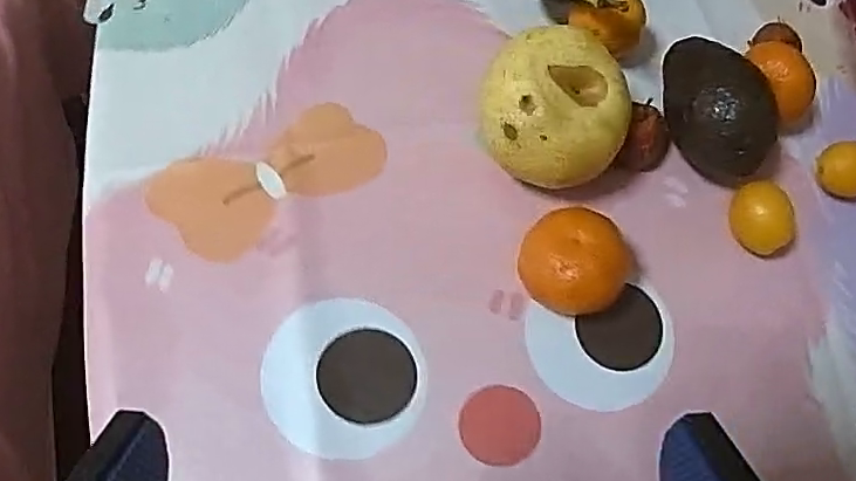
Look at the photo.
Prompt: The orange seen at <575, 265> — how wide is it in reality? Tell me briefly.
Response: 47 mm, roughly.

Prompt: Checking: how far is the dark avocado seen at <718, 101> from the orange seen at <575, 265>? Tell me briefly.
Response: approx 107 mm

